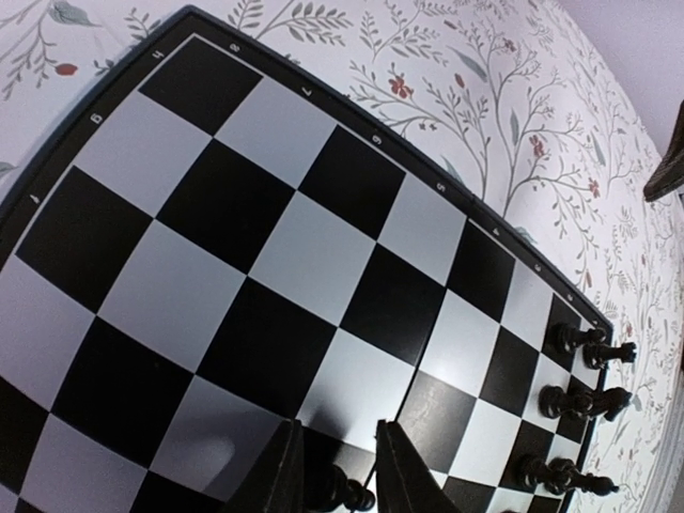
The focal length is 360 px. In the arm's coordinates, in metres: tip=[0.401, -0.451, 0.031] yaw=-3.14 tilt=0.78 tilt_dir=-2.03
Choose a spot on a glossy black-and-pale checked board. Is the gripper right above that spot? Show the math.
Glossy black-and-pale checked board: at (233, 257)
Going straight down, the gripper lands at: (329, 429)
Offset right in the image ≈ -0.030 m
Offset up in the image ≈ 0.051 m
Image right, in the arm's axes = (cos(yaw), sin(yaw)) = (cos(-3.14), sin(-3.14)) = (-1.000, -0.002)
Image up, in the arm's axes = (-sin(yaw), cos(yaw)) = (0.002, -1.000)
Move = offset right * image right + offset up * image up = -0.030 * (-1.000, -0.002) + 0.051 * (0.002, -1.000) = (0.030, -0.051) m
New position = tip + move = (0.401, -0.451) + (0.030, -0.051) = (0.431, -0.502) m
Distance to move = sqrt(0.030^2 + (-0.051)^2) = 0.059 m
Lined up (within 0.02 m)? 0.059 >= 0.02, so no
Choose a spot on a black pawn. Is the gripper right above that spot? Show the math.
Black pawn: at (596, 355)
Going straight down, the gripper lands at: (329, 429)
Offset right in the image ≈ 0.149 m
Offset up in the image ≈ 0.011 m
Image right, in the arm's axes = (cos(yaw), sin(yaw)) = (cos(-3.14), sin(-3.14)) = (-1.000, -0.002)
Image up, in the arm's axes = (-sin(yaw), cos(yaw)) = (0.002, -1.000)
Move = offset right * image right + offset up * image up = 0.149 * (-1.000, -0.002) + 0.011 * (0.002, -1.000) = (-0.149, -0.011) m
New position = tip + move = (0.401, -0.451) + (-0.149, -0.011) = (0.252, -0.462) m
Distance to move = sqrt((-0.149)^2 + (-0.011)^2) = 0.149 m
Lined up (within 0.02 m)? 0.149 >= 0.02, so no
